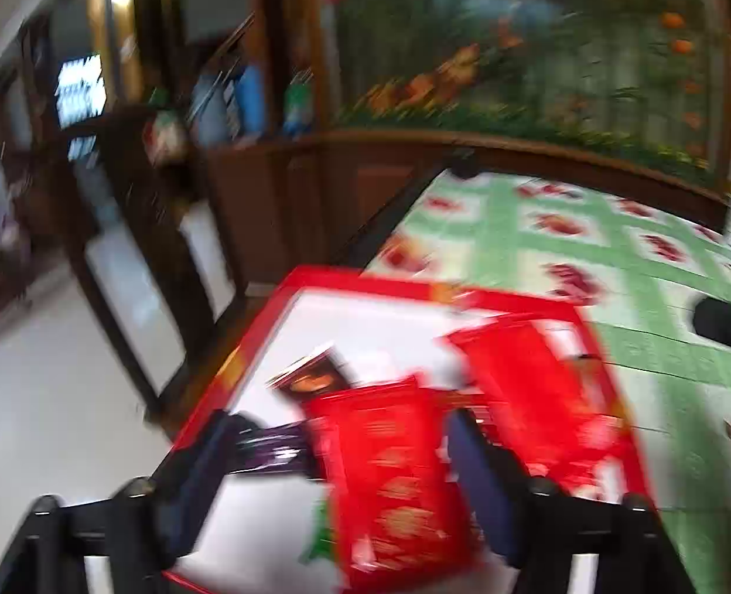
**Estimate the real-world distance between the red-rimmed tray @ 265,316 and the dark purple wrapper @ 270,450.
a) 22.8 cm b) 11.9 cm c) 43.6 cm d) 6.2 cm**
b

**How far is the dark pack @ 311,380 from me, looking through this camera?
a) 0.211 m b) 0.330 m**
a

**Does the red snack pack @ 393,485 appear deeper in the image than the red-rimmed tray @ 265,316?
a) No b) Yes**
a

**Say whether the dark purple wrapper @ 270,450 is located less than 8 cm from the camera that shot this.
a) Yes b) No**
b

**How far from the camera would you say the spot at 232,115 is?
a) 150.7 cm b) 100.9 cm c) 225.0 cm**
a

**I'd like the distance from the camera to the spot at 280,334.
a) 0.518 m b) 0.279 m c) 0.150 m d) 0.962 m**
b

